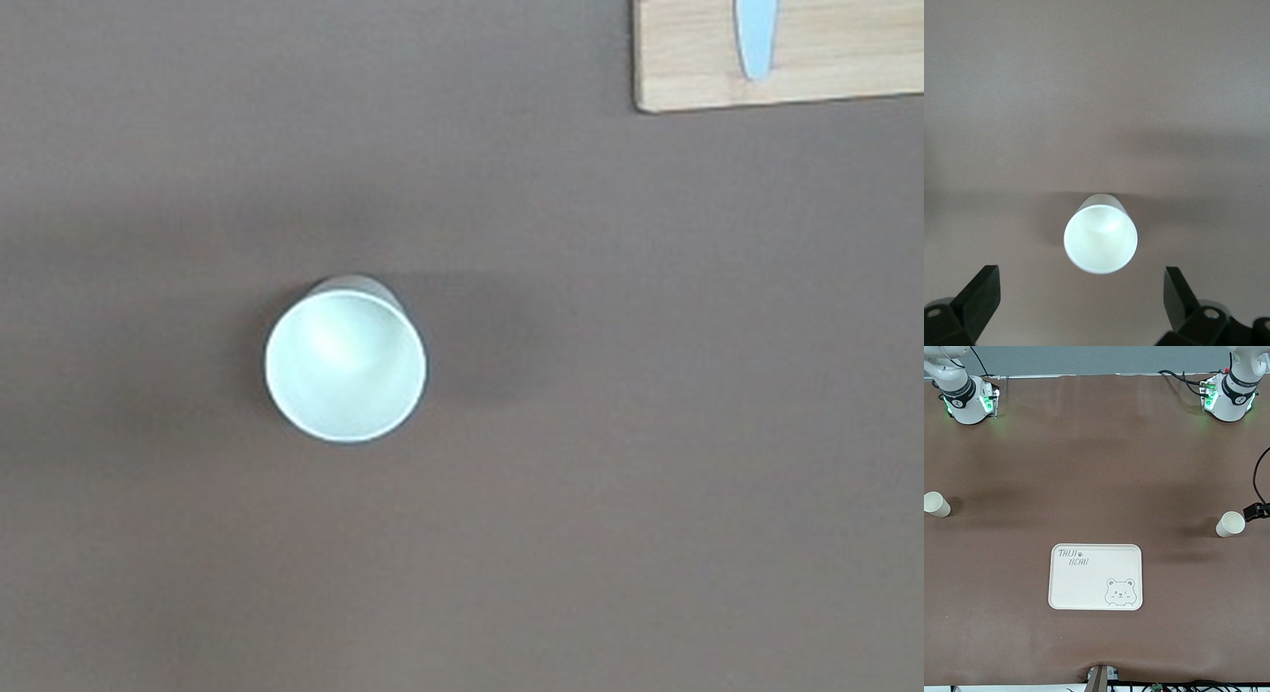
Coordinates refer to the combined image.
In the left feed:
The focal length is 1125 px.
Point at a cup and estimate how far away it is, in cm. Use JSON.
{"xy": [348, 357], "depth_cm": 59.1}
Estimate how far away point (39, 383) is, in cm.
63.1
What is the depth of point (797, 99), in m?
0.568
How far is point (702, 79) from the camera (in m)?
0.566
